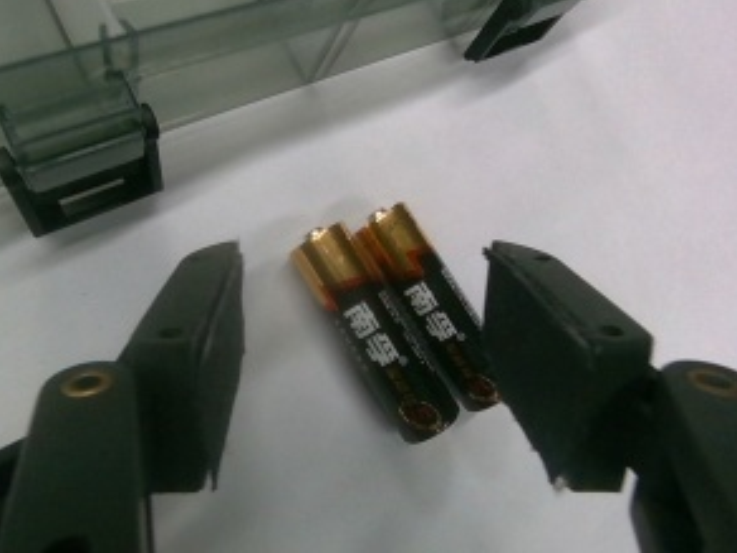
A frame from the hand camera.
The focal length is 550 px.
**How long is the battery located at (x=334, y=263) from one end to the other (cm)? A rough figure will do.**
5 cm

